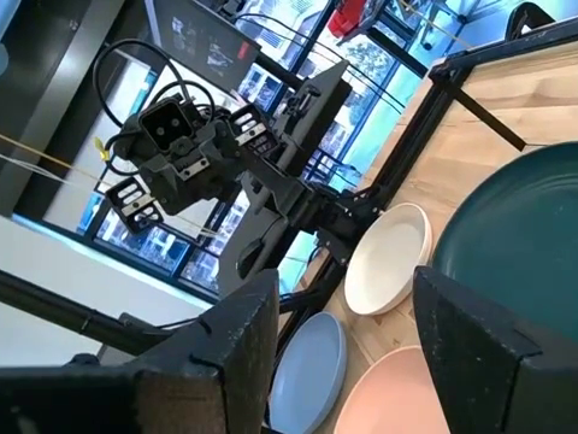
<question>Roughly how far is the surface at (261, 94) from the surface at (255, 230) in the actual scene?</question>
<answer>2.32 metres</answer>
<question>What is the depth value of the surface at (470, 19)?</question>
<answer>3.04 metres</answer>
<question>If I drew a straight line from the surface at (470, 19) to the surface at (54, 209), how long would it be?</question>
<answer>3.78 metres</answer>
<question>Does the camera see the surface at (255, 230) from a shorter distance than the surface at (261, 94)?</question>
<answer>yes</answer>
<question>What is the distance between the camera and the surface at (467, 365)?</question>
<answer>0.07 metres</answer>
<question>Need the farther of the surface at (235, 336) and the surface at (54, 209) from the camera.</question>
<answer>the surface at (54, 209)</answer>
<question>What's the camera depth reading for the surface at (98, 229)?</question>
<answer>3.50 metres</answer>
